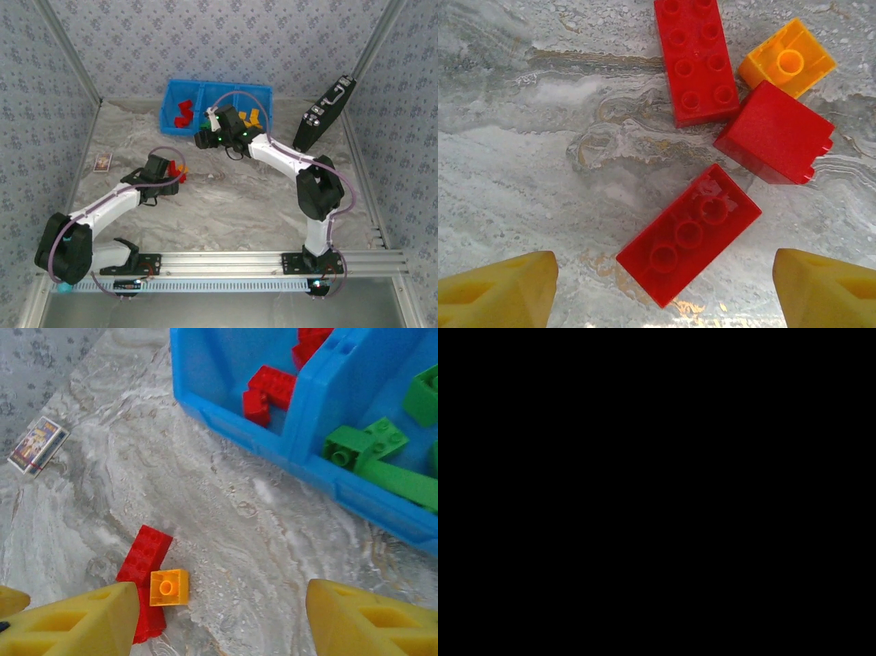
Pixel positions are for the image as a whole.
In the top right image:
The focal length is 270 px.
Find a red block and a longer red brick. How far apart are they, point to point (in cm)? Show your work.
Red block: at (775, 133), depth ≈ 11.8 cm
Longer red brick: at (697, 61), depth ≈ 13.2 cm
Difference across the image ≈ 4.9 cm
Depth difference = 13.2 − 11.8 = 1.4 cm
Distance = √(difference across the image² + depth difference²) = √(4.9² + 1.4²) = 5.1 cm
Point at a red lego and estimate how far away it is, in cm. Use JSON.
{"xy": [687, 236], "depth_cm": 12.7}
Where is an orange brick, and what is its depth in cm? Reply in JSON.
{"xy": [787, 63], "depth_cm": 13.3}
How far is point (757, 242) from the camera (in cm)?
14.5
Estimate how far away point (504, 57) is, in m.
0.152
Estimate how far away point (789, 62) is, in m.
0.133
